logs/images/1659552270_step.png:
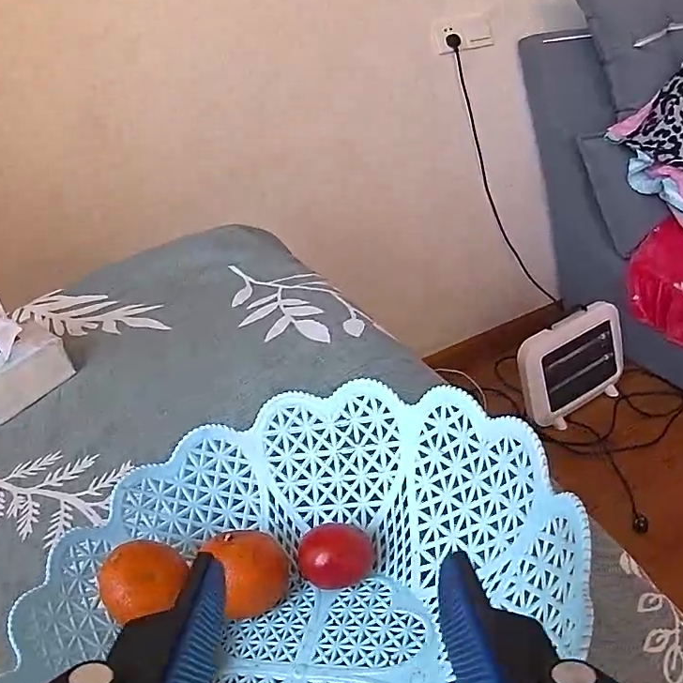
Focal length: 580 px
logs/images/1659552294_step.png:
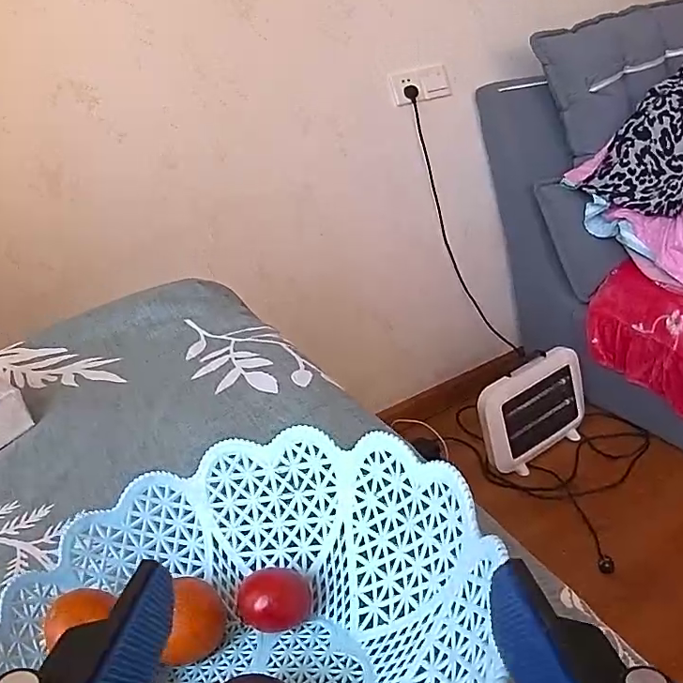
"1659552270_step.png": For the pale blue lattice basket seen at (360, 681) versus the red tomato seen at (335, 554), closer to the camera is the pale blue lattice basket.
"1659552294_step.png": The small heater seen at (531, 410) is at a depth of 135.8 cm.
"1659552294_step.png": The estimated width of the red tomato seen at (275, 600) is 3.3 cm.
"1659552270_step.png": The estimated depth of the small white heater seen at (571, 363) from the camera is 131.5 cm.
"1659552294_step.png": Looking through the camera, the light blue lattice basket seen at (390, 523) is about 22.1 cm away.
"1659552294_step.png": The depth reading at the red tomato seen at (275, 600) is 22.2 cm.
